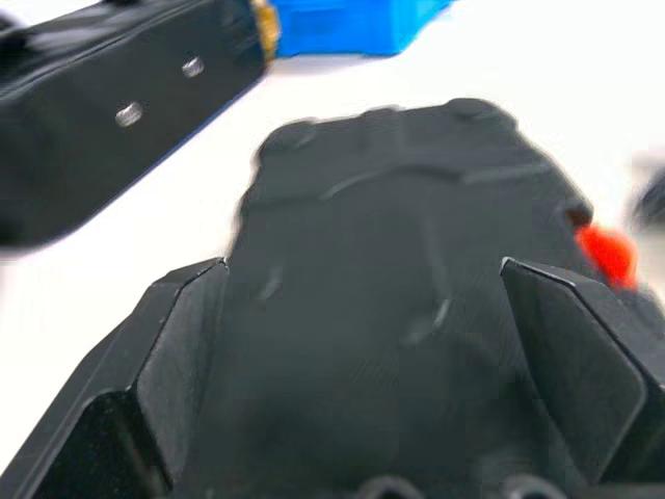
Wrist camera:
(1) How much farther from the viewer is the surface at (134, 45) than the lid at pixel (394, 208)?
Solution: Approx. 5.8 inches
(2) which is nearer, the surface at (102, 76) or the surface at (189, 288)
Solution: The surface at (189, 288)
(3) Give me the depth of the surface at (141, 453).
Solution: Approx. 2.5 inches
